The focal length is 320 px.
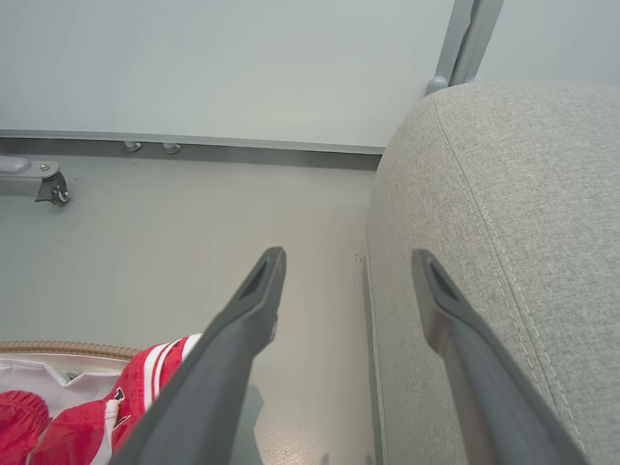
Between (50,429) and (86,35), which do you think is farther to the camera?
(86,35)

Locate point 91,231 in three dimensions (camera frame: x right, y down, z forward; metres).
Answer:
(-0.411, -0.002, 0.626)

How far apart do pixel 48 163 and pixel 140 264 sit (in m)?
0.291

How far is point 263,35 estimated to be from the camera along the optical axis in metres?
0.536

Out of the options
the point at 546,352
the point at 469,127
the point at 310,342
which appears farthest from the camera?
the point at 310,342

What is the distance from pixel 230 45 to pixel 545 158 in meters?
0.529

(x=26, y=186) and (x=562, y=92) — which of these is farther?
(x=26, y=186)

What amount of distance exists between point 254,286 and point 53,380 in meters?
0.394

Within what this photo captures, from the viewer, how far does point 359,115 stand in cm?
63.3

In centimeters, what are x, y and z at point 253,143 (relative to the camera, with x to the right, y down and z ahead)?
(-12.1, -19.3, 69.7)

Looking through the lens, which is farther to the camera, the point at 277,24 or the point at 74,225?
the point at 74,225

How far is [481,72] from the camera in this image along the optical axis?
55.0 centimetres

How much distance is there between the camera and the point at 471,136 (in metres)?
0.256

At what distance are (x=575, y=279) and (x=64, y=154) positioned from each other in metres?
0.974

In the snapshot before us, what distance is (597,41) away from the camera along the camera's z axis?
1.597 ft

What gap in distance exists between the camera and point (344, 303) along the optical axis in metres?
0.521

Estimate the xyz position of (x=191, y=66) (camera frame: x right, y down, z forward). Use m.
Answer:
(-0.213, -0.299, 0.584)

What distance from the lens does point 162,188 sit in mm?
702

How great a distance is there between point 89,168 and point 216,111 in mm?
341

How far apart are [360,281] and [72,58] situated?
0.651 metres

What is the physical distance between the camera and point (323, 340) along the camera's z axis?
481mm

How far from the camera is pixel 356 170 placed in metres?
0.738

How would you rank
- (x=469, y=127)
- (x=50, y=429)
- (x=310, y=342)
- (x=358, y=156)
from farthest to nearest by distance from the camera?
1. (x=358, y=156)
2. (x=310, y=342)
3. (x=50, y=429)
4. (x=469, y=127)
